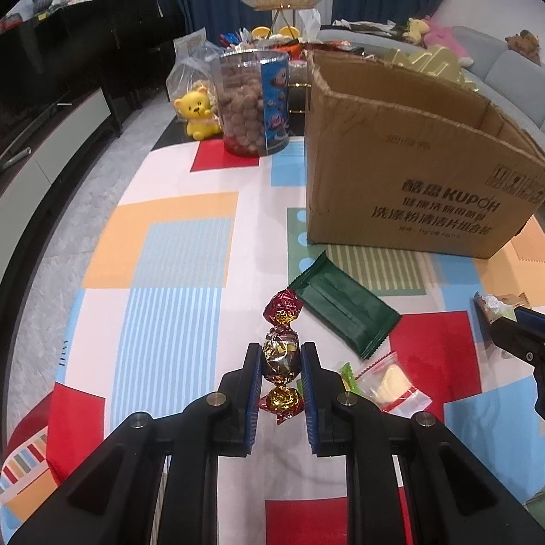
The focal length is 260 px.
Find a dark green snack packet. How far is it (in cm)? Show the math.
Position in the image: (357, 315)
Edges: (304, 271), (384, 339)
Apparent span = √((384 - 304)² + (339 - 271)²) = 105 px
True span ≈ 9.0 cm
Depth = focal length · true span / apparent span = 260 · 9.0 / 105 = 22.3 cm
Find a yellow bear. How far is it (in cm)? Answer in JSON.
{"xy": [194, 107], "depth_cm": 31.0}
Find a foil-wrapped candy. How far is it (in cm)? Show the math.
Position in the image: (280, 347)
Edges: (264, 356), (299, 356)
Apparent span = 299 - 264 = 35 px
True span ≈ 1.6 cm
Depth = focal length · true span / apparent span = 260 · 1.6 / 35 = 11.9 cm
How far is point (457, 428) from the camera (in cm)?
16.1
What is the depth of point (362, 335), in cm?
20.0
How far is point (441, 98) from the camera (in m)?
0.196
